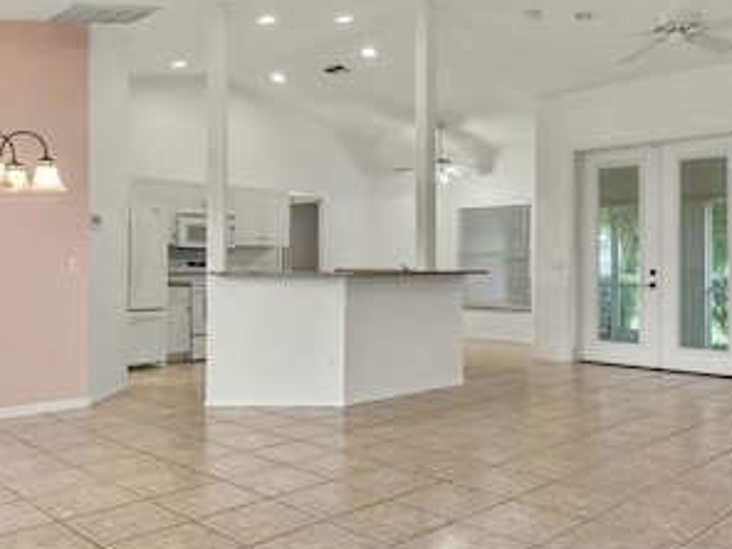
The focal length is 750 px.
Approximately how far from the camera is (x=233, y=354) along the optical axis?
19.5 feet

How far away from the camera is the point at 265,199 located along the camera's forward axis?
387 inches

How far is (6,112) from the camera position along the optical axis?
5663 millimetres

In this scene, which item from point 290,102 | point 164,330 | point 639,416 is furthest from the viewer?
point 290,102

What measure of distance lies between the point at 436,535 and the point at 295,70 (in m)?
6.62

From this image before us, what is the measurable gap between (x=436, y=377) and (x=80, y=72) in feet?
12.6

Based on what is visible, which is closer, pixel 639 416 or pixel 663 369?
pixel 639 416

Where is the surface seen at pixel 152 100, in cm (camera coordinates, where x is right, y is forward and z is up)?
(-247, 885, 203)

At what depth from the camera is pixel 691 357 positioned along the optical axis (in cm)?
745

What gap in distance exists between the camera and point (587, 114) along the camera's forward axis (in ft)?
26.7

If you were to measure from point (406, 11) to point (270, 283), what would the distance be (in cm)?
258

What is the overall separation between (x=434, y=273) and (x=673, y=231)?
284cm

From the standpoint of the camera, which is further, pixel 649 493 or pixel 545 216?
pixel 545 216

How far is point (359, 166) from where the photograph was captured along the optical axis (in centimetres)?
1133

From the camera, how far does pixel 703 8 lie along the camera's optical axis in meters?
5.82

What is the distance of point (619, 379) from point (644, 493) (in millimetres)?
3680

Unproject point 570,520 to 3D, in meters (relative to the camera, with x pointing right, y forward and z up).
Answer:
(0.90, 3.25, -1.07)

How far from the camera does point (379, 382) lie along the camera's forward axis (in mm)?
6166

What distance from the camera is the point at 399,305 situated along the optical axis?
20.7 feet

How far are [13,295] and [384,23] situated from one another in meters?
3.87

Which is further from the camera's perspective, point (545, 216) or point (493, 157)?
point (493, 157)

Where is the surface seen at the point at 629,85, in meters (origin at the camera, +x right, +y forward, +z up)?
(2.75, 7.74, 1.97)

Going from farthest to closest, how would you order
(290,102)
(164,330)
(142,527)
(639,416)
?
(290,102) → (164,330) → (639,416) → (142,527)
